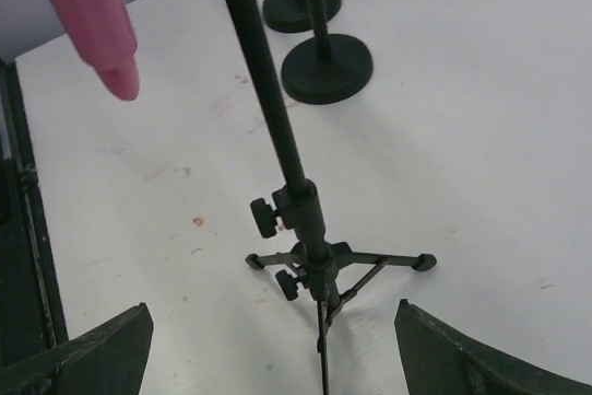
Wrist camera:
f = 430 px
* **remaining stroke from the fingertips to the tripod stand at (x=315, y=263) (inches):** 3.6
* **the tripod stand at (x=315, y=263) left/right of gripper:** right
